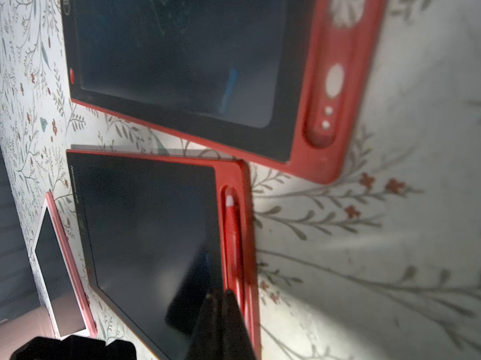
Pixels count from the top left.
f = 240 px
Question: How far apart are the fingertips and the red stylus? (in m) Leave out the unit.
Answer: 0.026

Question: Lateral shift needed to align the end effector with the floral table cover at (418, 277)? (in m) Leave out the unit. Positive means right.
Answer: 0.052

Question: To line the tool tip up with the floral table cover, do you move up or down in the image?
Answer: up

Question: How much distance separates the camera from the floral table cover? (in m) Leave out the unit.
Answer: 0.064

